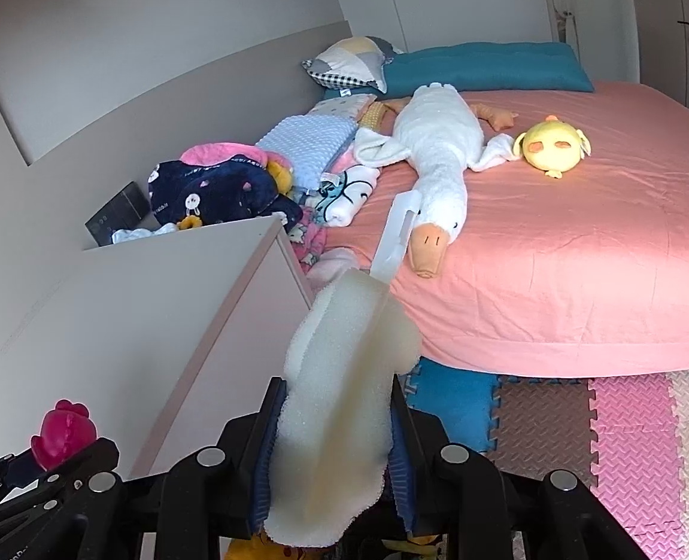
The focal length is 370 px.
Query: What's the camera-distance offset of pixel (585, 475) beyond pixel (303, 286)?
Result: ~173 millimetres
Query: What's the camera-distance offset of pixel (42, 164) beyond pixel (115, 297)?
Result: ~99 millimetres
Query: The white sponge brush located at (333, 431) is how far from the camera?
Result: ~97 millimetres
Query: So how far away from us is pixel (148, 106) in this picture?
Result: ~772 millimetres
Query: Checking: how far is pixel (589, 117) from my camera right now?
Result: ~1108 millimetres
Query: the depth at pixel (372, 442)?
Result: ~105 millimetres
